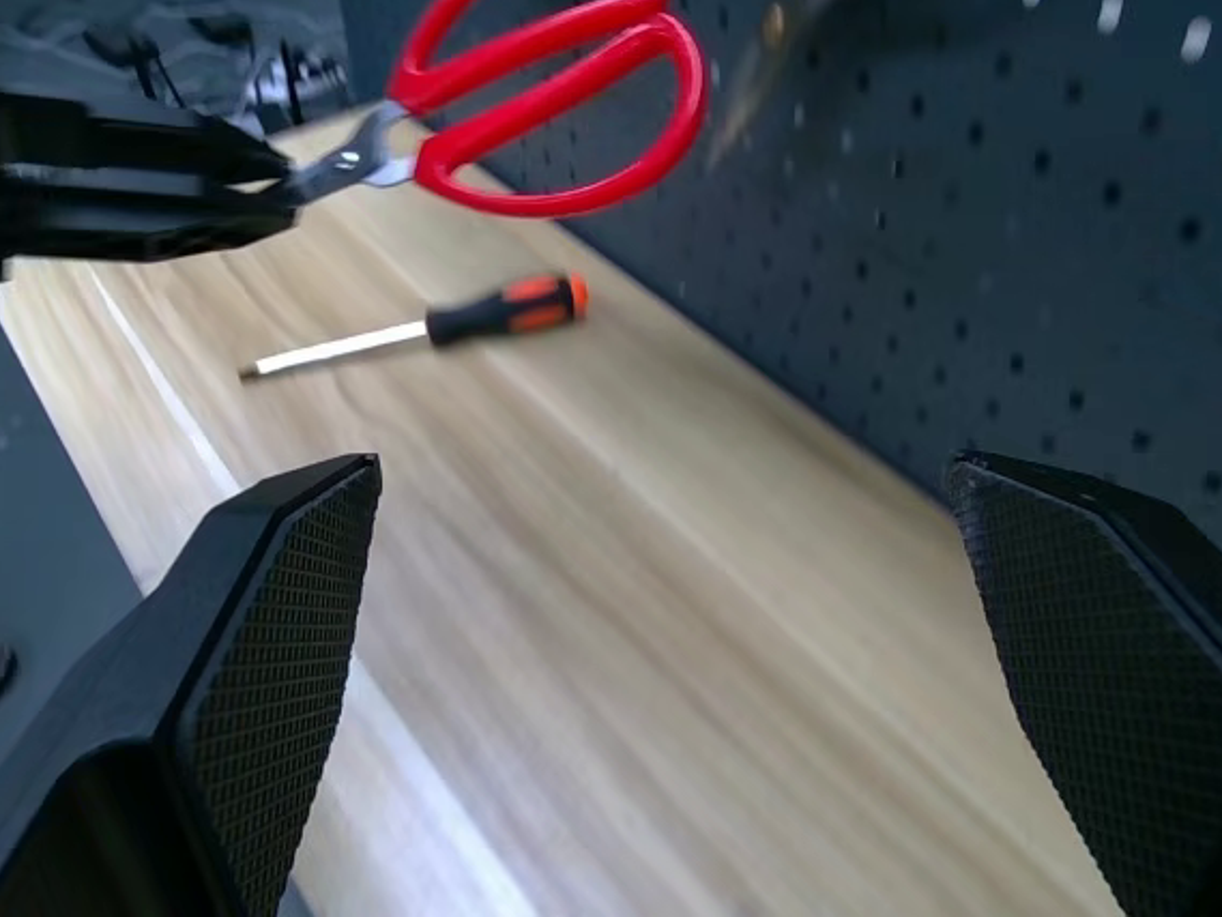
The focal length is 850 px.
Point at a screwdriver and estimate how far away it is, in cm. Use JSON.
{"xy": [537, 303], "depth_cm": 45.6}
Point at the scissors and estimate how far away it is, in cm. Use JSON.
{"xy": [518, 117], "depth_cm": 22.2}
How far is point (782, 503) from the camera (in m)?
0.38
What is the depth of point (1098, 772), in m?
0.07
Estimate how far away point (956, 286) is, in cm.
32.4
